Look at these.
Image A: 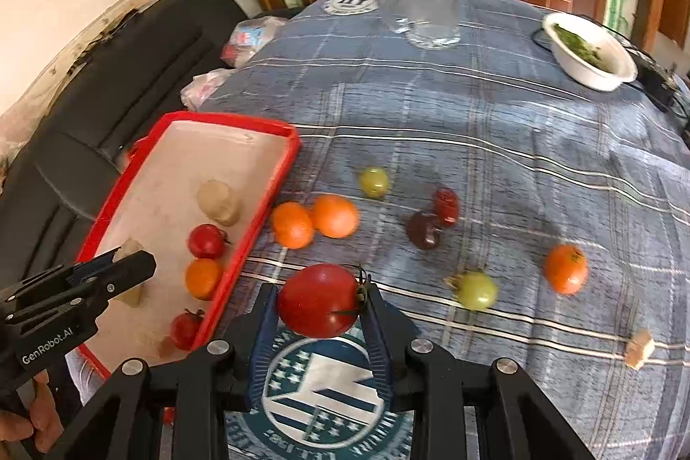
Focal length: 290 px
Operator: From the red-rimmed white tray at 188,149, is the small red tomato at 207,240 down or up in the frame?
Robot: down
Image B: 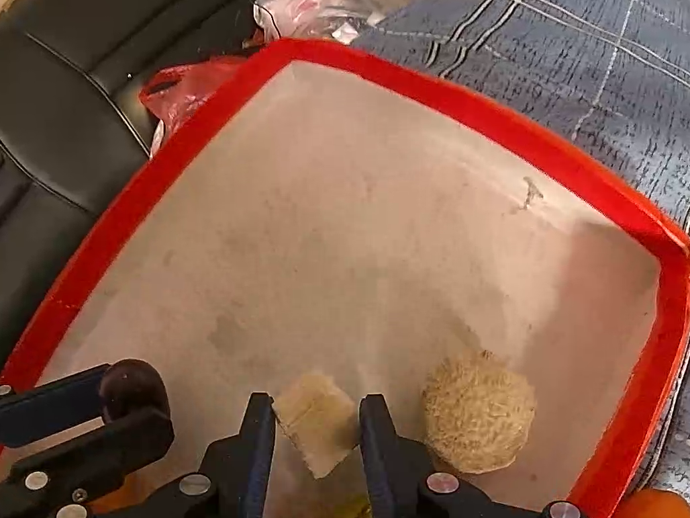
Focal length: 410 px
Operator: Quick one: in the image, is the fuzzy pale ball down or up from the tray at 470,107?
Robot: down
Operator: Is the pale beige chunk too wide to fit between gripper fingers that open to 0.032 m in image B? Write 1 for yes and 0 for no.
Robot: 0
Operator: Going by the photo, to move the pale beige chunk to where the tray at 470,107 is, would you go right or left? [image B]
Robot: right
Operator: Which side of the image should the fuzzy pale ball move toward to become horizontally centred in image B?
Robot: left
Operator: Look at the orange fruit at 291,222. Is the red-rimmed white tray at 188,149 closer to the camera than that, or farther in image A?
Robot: farther
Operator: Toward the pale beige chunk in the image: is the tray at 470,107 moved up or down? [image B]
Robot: down
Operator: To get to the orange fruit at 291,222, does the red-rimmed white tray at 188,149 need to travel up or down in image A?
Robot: down
